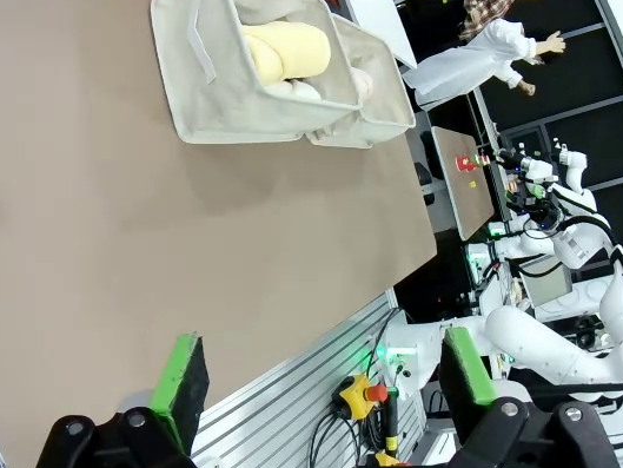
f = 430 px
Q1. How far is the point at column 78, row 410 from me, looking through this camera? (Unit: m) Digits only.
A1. 0.328

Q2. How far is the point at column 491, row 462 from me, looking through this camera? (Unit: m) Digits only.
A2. 0.089

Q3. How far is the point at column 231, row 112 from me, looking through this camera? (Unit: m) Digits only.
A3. 0.475

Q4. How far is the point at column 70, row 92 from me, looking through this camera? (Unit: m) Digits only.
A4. 0.387

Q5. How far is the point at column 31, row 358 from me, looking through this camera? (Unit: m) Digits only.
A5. 0.305

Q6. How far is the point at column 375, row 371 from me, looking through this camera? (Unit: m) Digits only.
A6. 1.049

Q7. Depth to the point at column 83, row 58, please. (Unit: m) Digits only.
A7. 0.404

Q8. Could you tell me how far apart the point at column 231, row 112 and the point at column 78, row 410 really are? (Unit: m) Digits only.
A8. 0.358

